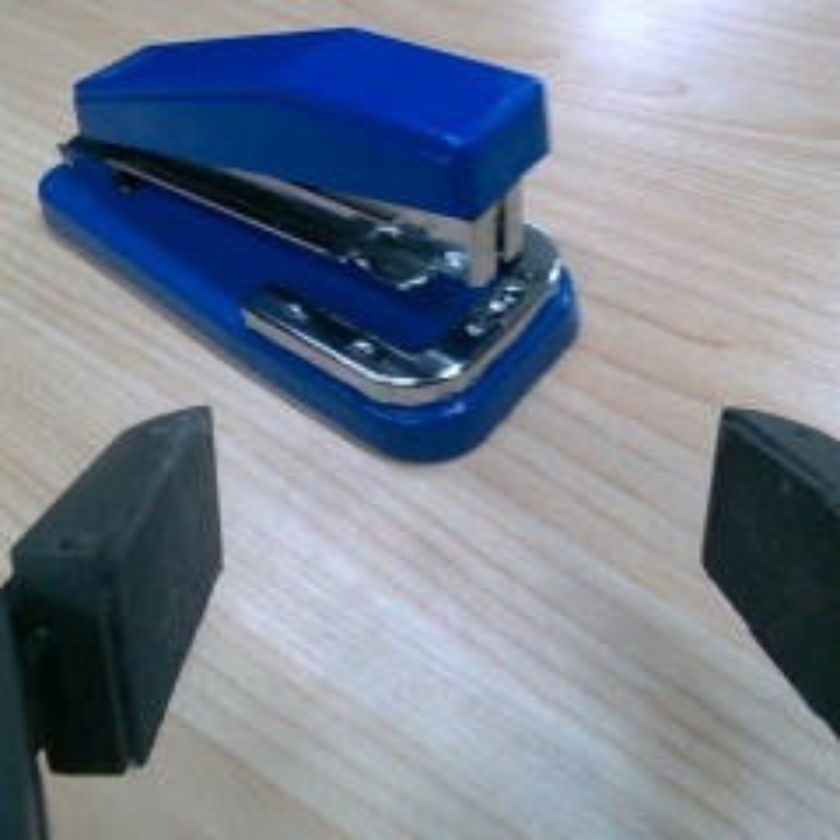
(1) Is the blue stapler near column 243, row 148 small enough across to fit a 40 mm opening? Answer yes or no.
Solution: no
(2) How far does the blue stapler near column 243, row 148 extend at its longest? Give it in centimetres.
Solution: 11.4
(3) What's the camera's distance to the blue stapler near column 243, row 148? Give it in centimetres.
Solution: 13.9
